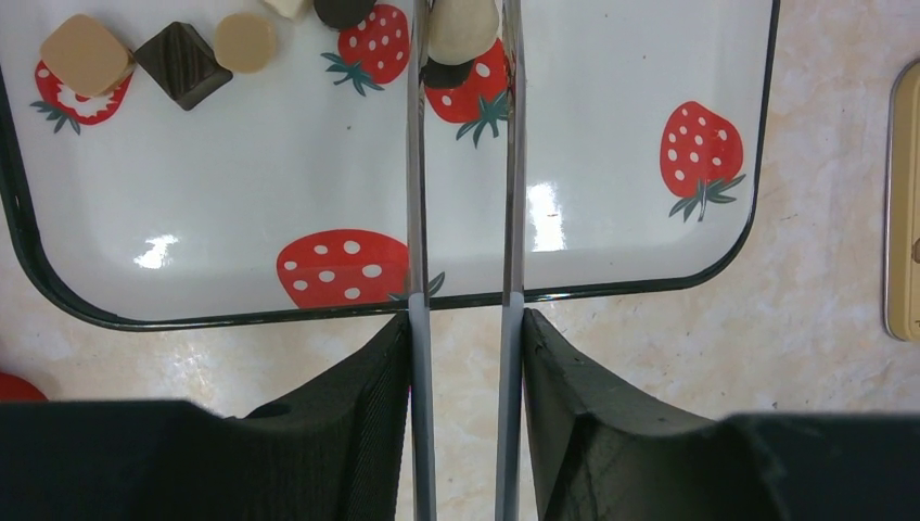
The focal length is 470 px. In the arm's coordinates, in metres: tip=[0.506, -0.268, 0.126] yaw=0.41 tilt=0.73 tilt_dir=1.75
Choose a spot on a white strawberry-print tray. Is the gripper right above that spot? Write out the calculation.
White strawberry-print tray: at (212, 214)
Spot straight below the gripper: (429, 268)
Gap right in the picture ≈ -0.102 m
Gap up in the picture ≈ 0.029 m
Picture right, in the arm's axes = (cos(yaw), sin(yaw)) = (cos(0.41), sin(0.41)) = (0.917, 0.399)
Picture up, in the arm's axes = (-sin(yaw), cos(yaw)) = (-0.399, 0.917)
Move = gap right × picture right + gap up × picture up = -0.102 × (0.917, 0.399) + 0.029 × (-0.399, 0.917) = (-0.105, -0.014) m
Goal = tip + move = (0.506, -0.268) + (-0.105, -0.014) = (0.401, -0.282) m
Distance to move = √((-0.105)² + (-0.014)²) = 0.106 m
Lined up (within 0.02 m)? 0.106 ≥ 0.02, so no
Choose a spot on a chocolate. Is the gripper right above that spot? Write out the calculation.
Chocolate: at (174, 56)
Spot straight below the gripper: (429, 268)
Gap right in the picture ≈ -0.106 m
Gap up in the picture ≈ 0.094 m
Picture right, in the arm's axes = (cos(yaw), sin(yaw)) = (cos(0.41), sin(0.41)) = (0.917, 0.399)
Picture up, in the arm's axes = (-sin(yaw), cos(yaw)) = (-0.399, 0.917)
Move = gap right × picture right + gap up × picture up = -0.106 × (0.917, 0.399) + 0.094 × (-0.399, 0.917) = (-0.135, 0.044) m
Goal = tip + move = (0.506, -0.268) + (-0.135, 0.044) = (0.371, -0.224) m
Distance to move = √((-0.135)² + 0.044²) = 0.142 m
Lined up (within 0.02 m)? 0.142 ≥ 0.02, so no
